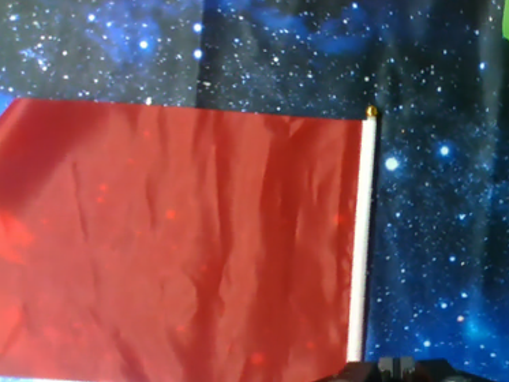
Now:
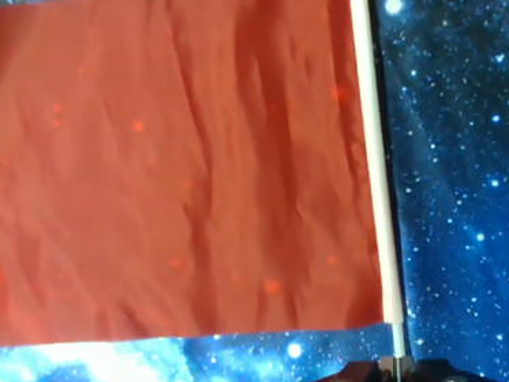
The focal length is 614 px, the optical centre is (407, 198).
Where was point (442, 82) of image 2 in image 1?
[418, 225]
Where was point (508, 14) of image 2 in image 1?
[472, 187]
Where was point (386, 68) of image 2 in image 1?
[378, 208]
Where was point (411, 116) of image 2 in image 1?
[390, 246]
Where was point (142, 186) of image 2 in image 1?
[165, 262]
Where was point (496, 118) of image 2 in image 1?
[452, 258]
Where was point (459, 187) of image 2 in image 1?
[417, 304]
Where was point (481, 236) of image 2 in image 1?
[427, 343]
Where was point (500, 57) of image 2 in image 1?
[462, 216]
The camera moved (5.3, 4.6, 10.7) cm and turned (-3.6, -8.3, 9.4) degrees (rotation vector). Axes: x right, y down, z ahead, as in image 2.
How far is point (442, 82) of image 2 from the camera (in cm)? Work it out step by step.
Match in image 1: (418, 225)
Lens distortion: small
Corrected for the turn = (418, 225) rotated by (3.6, 8.3, -9.4) degrees = (509, 177)
Parallax in y = 177 − 82 = 95 px
Pixels from centre = 177 − 198 = -21 px
Depth = (focal length × move down − pixels from centre × move ahead) ÷ parallax = (614 × 4.6 − (-21) × 10.7) ÷ 95 = (2824.4 − (-224.7)) ÷ 95 = 3049.1 ÷ 95 = 32.1 cm
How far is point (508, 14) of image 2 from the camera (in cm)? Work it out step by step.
Match in image 1: (472, 187)
Lens distortion: small
Corrected for the turn = (472, 187) rotated by (3.6, 8.3, -9.4) degrees = (558, 129)
Parallax in y = 129 − 14 = 115 px
Pixels from centre = 129 − 198 = -69 px
Depth = (focal length × move down − pixels from centre × move ahead) ÷ parallax = (614 × 4.6 − (-69) × 10.7) ÷ 115 = (2824.4 − (-738.3)) ÷ 115 = 3562.7 ÷ 115 = 31.0 cm
